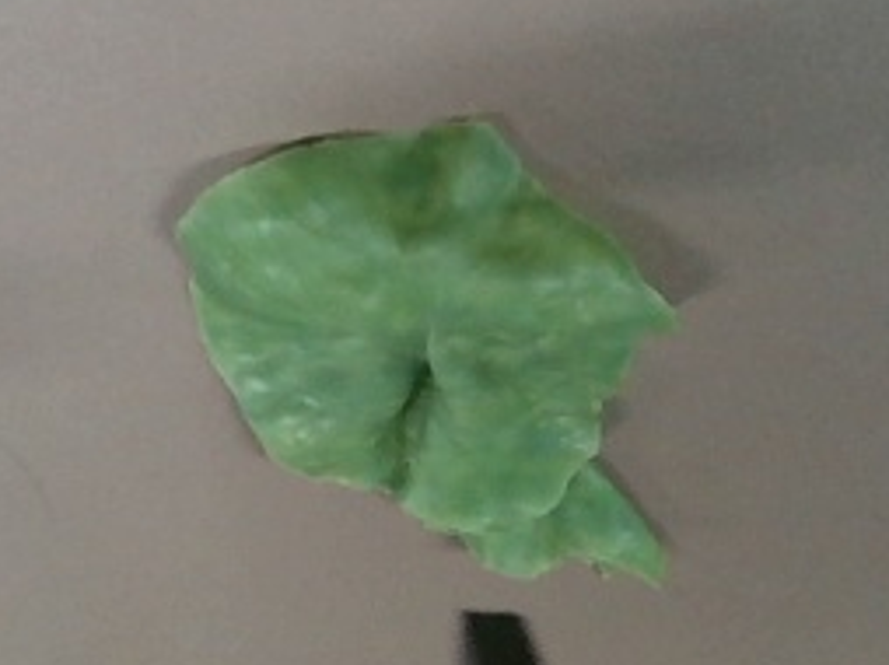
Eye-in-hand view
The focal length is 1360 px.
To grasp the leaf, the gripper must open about 101 mm.
